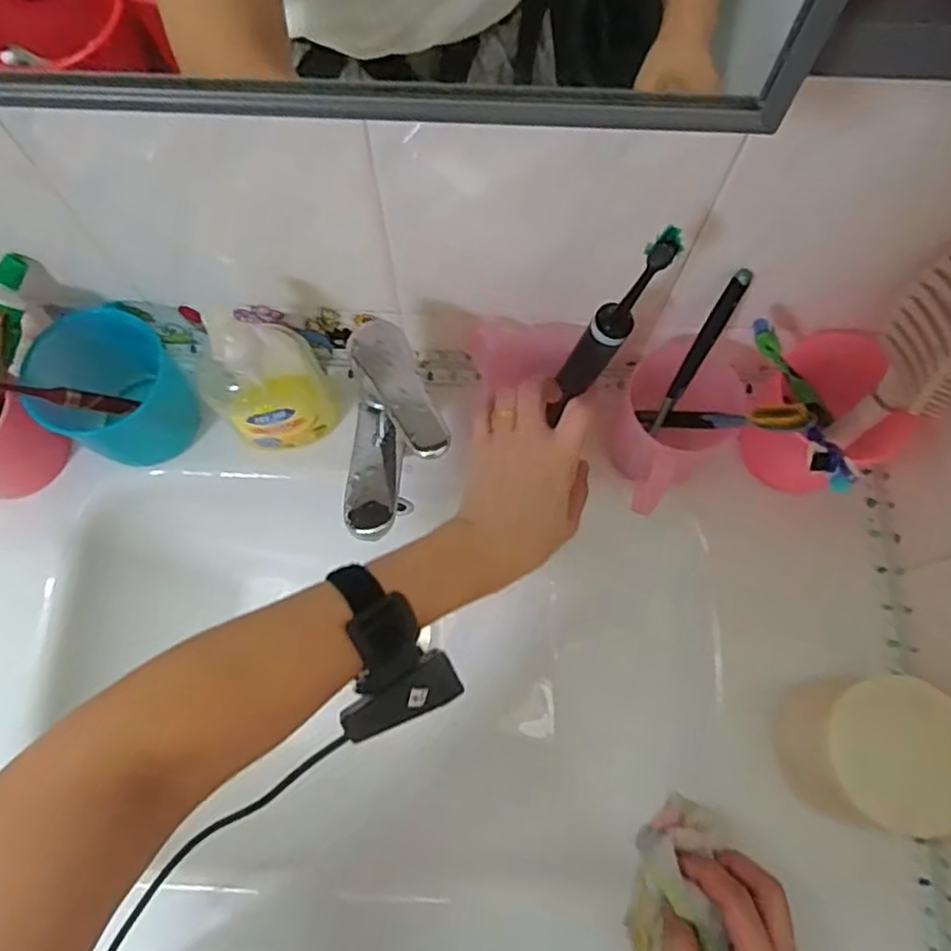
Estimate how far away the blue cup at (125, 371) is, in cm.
53.9
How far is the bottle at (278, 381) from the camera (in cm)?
51.3
